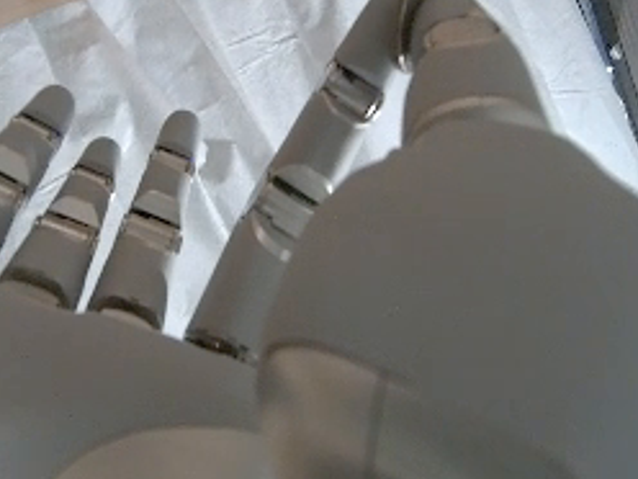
Query: How far away from the viewer does the spot at (580, 104) sit?
[A] 1.133 meters
[B] 0.696 meters
Result: A
Query: In terms of depth, which comes first from the camera: the spot at (564, 93) or the spot at (127, 9)?
[A] the spot at (564, 93)
[B] the spot at (127, 9)
Result: B
Query: What depth does the camera see the spot at (119, 109) at?
[A] 2.040 meters
[B] 3.545 meters
[C] 0.675 meters
[D] 1.174 meters
Result: C
